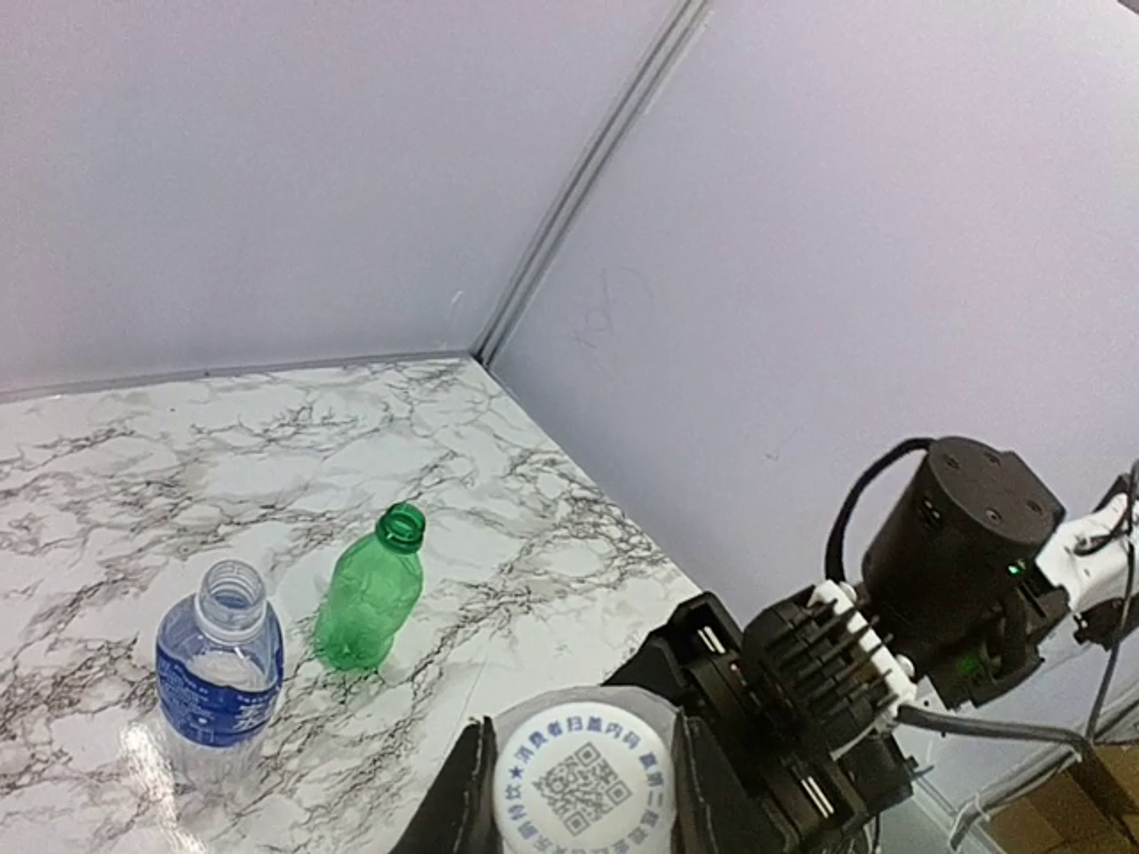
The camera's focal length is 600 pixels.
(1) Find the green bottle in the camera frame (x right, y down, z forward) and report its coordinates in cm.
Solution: (-12.9, 9.0, 36.3)
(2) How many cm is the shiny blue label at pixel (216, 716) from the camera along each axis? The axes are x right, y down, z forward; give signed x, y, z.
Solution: (-16.6, 12.6, 21.9)
